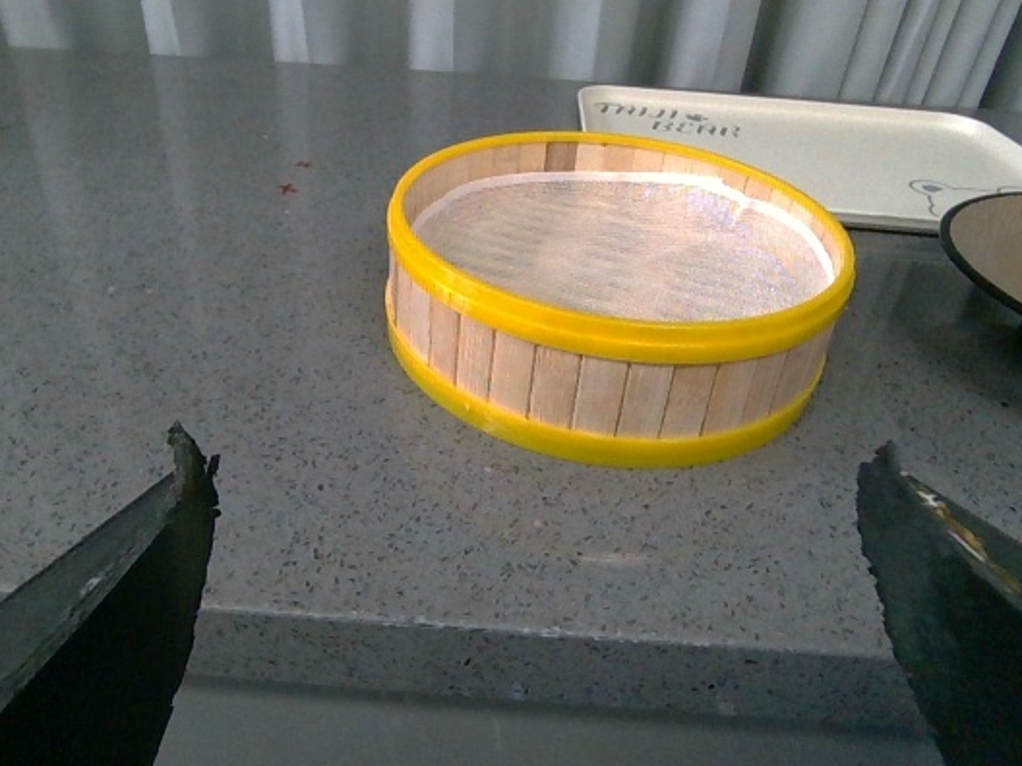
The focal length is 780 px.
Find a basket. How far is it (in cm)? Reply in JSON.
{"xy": [587, 383], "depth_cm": 29.4}
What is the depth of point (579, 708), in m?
0.261
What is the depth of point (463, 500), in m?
0.293
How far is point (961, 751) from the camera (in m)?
0.083
